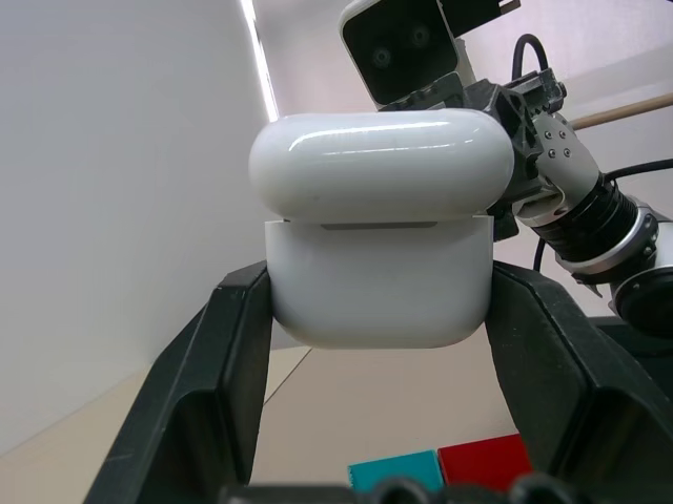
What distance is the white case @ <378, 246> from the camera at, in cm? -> Somewhere near 8.8 cm.
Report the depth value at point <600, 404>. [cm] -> 5.9 cm, roughly.
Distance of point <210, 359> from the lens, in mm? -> 63 mm, roughly.
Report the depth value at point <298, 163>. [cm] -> Point <298, 163> sits about 7.4 cm away.
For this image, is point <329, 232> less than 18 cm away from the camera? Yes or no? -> Yes.
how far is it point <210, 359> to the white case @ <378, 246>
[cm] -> About 4.1 cm.
